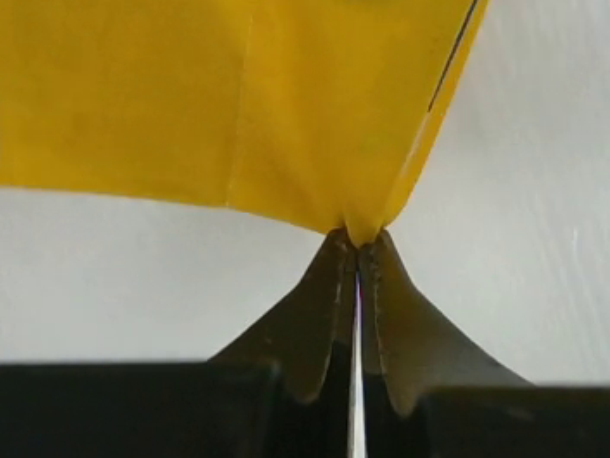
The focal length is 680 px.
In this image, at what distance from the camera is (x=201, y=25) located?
14.1 cm

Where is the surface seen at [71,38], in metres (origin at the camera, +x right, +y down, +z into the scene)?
(-0.050, -0.041, 0.145)

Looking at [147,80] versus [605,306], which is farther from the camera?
[605,306]

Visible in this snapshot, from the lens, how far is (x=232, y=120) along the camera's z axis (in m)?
0.153

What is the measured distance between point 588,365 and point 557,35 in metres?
0.120

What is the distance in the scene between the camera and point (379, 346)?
85 millimetres

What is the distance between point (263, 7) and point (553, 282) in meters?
0.120

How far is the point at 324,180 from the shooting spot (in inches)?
5.98

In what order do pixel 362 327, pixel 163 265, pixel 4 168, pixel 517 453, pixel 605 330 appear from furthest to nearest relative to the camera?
pixel 605 330 > pixel 163 265 > pixel 4 168 > pixel 362 327 > pixel 517 453

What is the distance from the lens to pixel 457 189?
0.177 meters

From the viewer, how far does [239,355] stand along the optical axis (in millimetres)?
82

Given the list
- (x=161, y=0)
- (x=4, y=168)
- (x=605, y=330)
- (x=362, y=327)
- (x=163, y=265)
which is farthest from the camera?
(x=605, y=330)

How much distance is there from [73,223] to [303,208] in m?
0.064

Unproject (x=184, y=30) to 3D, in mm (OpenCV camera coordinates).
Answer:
(-26, -42, 142)

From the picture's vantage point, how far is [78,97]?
153 millimetres

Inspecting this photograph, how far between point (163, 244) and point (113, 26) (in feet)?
0.211

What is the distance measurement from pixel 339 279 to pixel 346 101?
4.7cm

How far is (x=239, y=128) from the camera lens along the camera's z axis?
0.154m

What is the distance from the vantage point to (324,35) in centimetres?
13.6

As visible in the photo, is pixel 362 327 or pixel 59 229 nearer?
pixel 362 327

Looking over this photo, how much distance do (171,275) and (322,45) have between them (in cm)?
8.6

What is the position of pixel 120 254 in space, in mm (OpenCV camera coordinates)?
(-50, 7, 189)

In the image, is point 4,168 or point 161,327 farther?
point 161,327
